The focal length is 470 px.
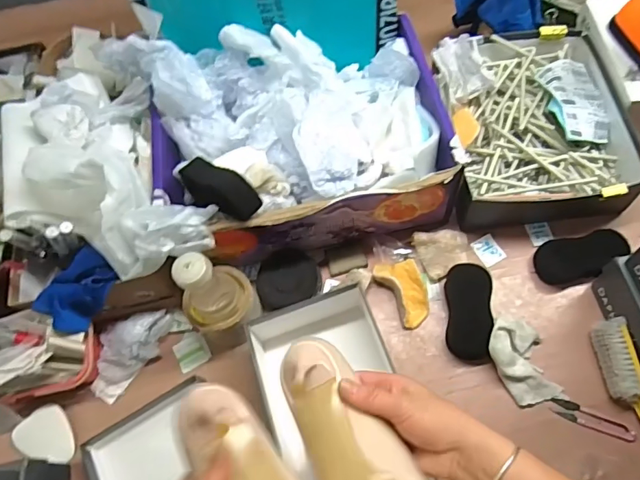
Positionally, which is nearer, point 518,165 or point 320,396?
point 320,396

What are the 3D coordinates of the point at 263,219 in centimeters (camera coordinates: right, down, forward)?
(-6.9, -2.5, 60.3)

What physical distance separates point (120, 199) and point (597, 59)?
727 millimetres

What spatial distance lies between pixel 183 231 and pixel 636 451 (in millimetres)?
614

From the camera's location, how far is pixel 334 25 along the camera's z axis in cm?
69.9

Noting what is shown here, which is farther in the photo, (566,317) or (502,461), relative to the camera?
(566,317)

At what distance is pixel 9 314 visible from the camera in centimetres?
63.9

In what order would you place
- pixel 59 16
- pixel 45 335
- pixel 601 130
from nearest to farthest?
1. pixel 45 335
2. pixel 601 130
3. pixel 59 16

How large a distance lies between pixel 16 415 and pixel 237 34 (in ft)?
1.93

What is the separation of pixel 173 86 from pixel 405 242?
391mm

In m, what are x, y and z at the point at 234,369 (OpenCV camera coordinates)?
(-0.118, 0.181, 0.673)

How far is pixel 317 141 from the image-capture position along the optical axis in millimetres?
606

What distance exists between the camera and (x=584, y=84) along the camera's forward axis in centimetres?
72.3

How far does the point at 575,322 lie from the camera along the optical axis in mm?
629

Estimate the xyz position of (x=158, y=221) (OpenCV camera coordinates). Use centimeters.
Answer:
(-18.6, -2.1, 56.5)

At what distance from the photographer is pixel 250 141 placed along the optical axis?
2.223 ft

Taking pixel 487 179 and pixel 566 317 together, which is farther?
pixel 487 179

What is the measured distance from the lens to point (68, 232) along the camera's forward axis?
620 millimetres

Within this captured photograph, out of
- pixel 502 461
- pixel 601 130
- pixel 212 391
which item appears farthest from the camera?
pixel 601 130

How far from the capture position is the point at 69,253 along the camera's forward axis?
68.5 centimetres

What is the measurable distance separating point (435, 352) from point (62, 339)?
0.49 m

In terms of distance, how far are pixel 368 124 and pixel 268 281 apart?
0.27 metres

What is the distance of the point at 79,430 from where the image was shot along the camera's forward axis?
25.75 inches
